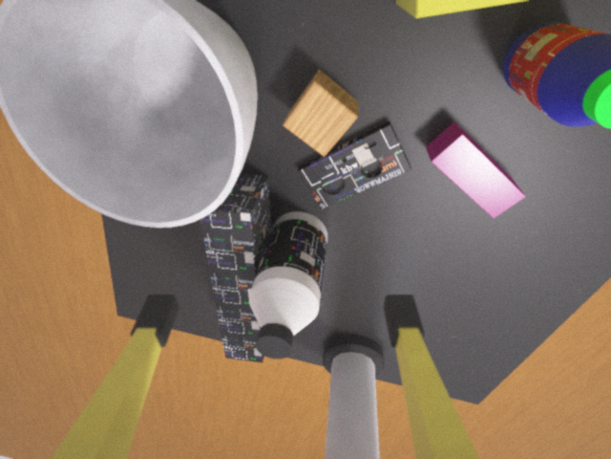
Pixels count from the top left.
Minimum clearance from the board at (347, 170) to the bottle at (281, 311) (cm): 1.9
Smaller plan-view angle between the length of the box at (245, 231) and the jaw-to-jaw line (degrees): 88
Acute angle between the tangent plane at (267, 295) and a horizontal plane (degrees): 57
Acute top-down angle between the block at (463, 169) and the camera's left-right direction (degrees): 38
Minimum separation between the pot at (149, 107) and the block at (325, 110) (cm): 2.3
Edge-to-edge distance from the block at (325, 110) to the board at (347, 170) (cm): 1.2
